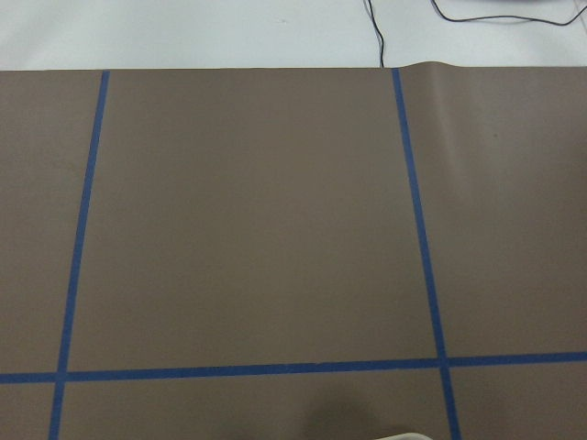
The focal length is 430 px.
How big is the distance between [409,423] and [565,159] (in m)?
0.387

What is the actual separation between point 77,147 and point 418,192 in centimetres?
43.1

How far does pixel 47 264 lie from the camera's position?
481 millimetres

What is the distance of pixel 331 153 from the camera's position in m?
0.544

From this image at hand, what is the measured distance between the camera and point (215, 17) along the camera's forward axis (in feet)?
2.478

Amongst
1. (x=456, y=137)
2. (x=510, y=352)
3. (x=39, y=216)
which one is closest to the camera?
(x=510, y=352)

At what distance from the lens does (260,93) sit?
0.575m

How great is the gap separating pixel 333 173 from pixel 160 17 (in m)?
0.467

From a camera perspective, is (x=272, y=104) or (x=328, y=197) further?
(x=272, y=104)

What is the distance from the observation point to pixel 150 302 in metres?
0.470

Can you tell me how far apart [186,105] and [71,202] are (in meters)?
0.187

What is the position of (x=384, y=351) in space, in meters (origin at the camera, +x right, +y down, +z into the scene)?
(0.097, 0.138, 0.457)

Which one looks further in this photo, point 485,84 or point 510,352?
point 485,84

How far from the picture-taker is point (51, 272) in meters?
0.478

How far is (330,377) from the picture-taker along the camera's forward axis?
0.446m

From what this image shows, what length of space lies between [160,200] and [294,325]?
0.718 feet

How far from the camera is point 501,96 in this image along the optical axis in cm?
58.3

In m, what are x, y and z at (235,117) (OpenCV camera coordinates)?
(-0.077, -0.137, 0.559)

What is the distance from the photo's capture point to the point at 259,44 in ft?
2.416

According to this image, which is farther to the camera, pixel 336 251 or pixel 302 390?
pixel 336 251

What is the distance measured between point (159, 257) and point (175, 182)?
9.5 centimetres

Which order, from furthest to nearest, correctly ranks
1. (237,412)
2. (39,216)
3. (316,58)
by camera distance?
(316,58) → (39,216) → (237,412)

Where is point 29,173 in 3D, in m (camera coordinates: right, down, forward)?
(-0.324, -0.060, 0.522)
